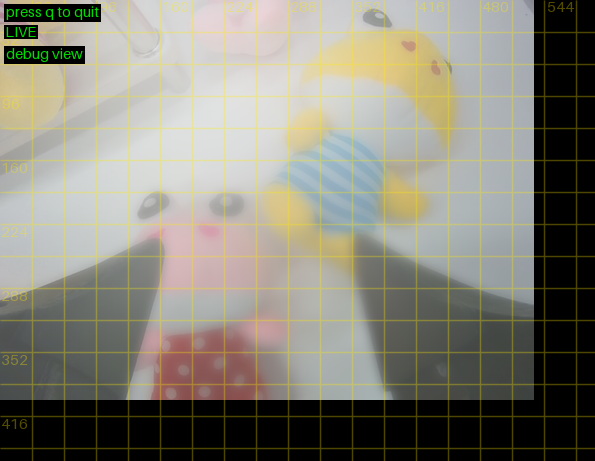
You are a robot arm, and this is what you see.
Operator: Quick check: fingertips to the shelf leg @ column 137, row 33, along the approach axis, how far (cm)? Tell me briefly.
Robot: I'd say 19.1 centimetres.
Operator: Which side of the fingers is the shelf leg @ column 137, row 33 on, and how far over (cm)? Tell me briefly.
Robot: Approximately 9.8 centimetres left.
